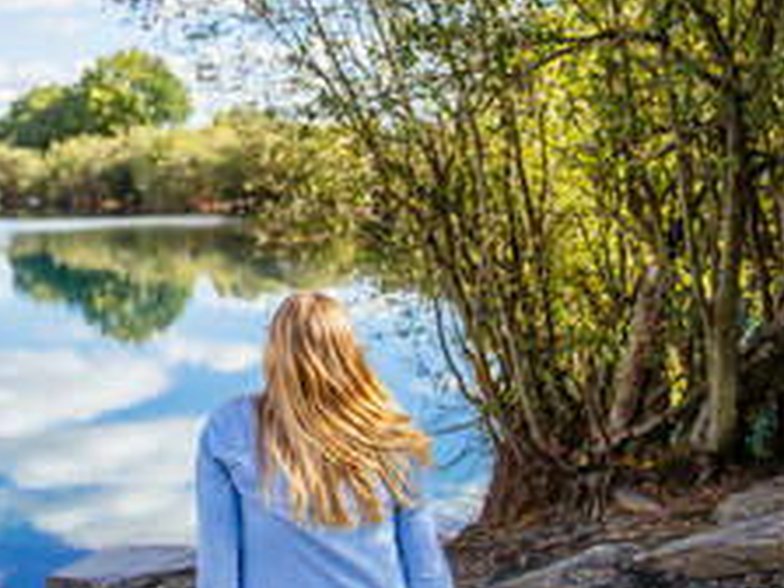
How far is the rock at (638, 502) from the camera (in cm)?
793.0
